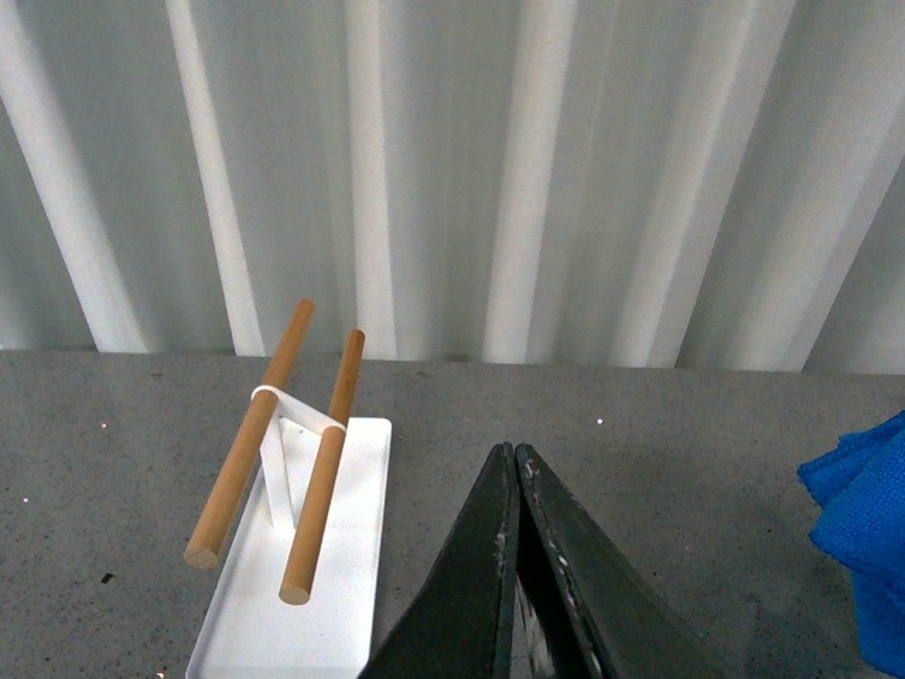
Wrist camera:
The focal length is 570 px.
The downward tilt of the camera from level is 30°.
